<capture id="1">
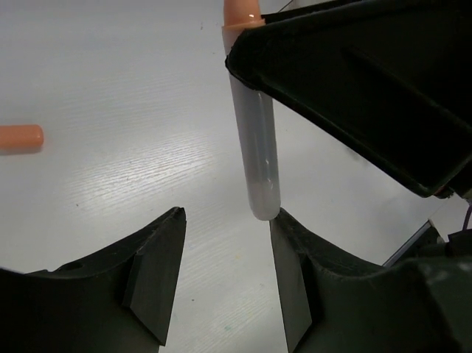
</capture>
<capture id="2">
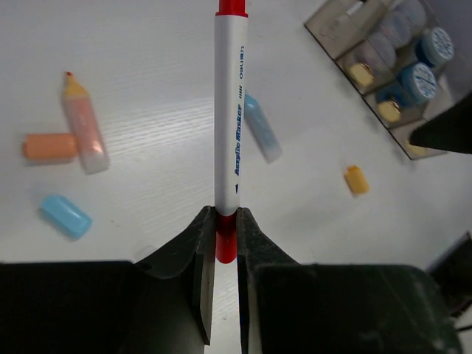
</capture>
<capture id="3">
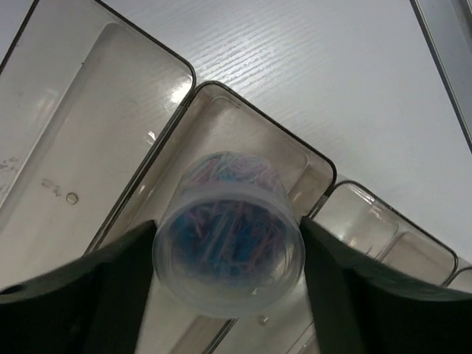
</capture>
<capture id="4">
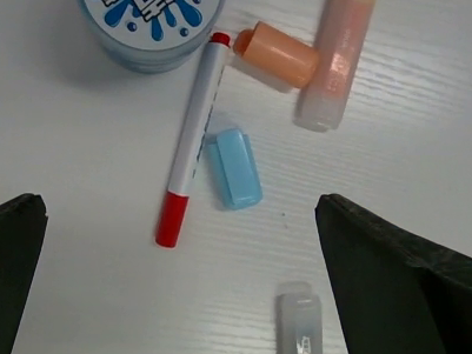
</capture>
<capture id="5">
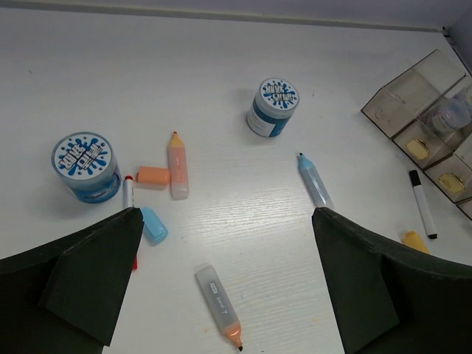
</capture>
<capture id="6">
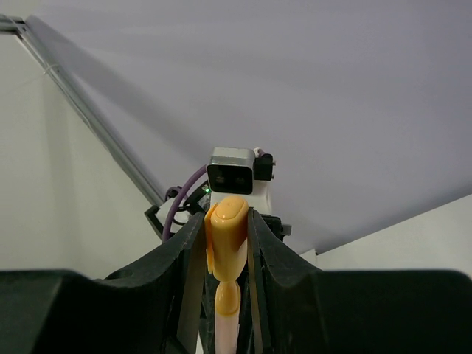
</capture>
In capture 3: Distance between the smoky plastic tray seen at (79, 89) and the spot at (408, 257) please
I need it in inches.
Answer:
9.5 inches
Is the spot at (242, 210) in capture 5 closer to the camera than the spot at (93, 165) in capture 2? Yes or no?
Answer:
no
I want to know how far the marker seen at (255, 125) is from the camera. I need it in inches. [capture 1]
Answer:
4.2 inches
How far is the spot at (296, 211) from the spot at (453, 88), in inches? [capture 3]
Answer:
5.2 inches
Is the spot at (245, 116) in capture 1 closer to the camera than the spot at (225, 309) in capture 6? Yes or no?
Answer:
yes
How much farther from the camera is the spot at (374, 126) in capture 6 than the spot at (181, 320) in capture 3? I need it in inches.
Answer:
15.8 inches
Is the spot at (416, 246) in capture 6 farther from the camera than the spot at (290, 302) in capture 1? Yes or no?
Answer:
yes
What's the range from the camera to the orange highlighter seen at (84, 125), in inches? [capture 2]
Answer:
11.1 inches
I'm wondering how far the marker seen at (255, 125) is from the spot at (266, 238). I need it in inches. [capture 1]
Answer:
12.6 inches
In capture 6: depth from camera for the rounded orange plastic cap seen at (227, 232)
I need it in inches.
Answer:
5.1 inches
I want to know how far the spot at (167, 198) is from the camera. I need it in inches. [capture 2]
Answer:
12.6 inches
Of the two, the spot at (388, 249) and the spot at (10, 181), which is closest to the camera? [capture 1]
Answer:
the spot at (10, 181)
